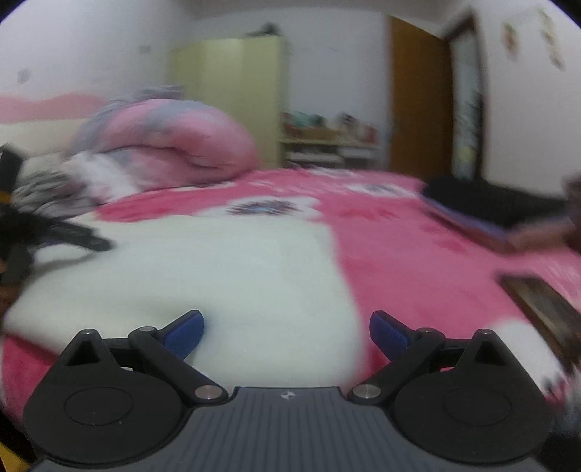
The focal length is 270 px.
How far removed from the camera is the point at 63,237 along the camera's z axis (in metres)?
0.194

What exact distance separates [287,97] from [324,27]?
35.69 inches

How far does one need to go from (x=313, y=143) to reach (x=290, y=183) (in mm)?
1530

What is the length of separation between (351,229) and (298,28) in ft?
9.008

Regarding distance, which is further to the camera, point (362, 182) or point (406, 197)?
point (362, 182)

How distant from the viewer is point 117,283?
0.167 m

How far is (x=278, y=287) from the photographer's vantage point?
166 millimetres

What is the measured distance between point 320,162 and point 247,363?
7.476 ft

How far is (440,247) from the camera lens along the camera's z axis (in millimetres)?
343

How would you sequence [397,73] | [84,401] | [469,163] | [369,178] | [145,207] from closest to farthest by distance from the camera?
[84,401] → [145,207] → [369,178] → [397,73] → [469,163]

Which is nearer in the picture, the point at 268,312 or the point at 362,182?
the point at 268,312

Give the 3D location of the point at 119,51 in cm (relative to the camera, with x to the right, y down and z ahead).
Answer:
(-123.5, -144.9, 128.8)

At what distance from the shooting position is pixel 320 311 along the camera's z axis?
14.7 centimetres

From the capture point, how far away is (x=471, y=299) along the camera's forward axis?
20.7cm

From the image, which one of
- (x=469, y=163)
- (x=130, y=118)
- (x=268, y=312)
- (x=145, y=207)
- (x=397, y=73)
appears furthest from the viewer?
(x=469, y=163)

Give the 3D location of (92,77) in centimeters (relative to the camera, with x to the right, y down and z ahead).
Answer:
(-126.8, -111.9, 113.7)

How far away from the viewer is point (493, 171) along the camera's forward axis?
1.471 m

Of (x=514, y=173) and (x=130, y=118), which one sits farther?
(x=514, y=173)

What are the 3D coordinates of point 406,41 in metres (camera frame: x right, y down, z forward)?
(1.085, -1.912, 1.765)

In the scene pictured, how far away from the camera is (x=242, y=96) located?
81.21 inches

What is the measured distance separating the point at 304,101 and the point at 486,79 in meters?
1.671

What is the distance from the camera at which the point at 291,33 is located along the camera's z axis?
2100 mm

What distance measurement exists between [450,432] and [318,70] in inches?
111.06
